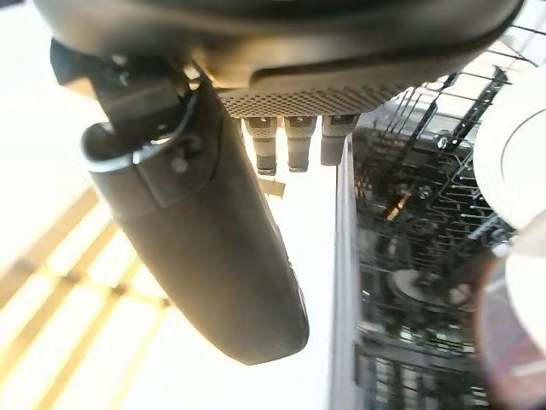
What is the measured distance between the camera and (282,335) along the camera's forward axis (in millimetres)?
97

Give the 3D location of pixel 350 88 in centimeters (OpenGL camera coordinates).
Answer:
(1.9, 3.1, -6.4)

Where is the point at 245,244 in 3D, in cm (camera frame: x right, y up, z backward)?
(-0.8, -0.8, -7.1)

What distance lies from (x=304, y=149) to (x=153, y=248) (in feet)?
0.35

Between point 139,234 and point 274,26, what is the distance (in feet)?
0.17

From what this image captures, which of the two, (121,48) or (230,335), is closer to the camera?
(121,48)

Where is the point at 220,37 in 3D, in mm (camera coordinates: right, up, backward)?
(-9, 31, -45)

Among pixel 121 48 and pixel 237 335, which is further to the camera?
pixel 237 335

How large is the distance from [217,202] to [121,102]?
0.092ft

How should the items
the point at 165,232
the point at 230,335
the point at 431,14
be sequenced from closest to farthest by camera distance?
the point at 431,14 < the point at 165,232 < the point at 230,335

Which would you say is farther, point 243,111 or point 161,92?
point 243,111

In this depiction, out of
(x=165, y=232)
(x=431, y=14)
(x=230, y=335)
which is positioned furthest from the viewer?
(x=230, y=335)

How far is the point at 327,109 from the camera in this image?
8.0 centimetres

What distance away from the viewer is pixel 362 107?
0.250ft

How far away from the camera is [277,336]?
0.10m

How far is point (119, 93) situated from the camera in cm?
5.0

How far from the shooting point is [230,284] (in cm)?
7.6

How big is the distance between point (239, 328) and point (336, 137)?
99mm

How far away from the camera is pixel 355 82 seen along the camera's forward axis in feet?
0.20

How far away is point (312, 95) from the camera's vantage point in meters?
0.07

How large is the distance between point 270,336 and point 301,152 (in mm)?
99

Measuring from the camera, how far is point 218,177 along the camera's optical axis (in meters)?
0.06

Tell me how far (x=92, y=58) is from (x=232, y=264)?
0.179 feet
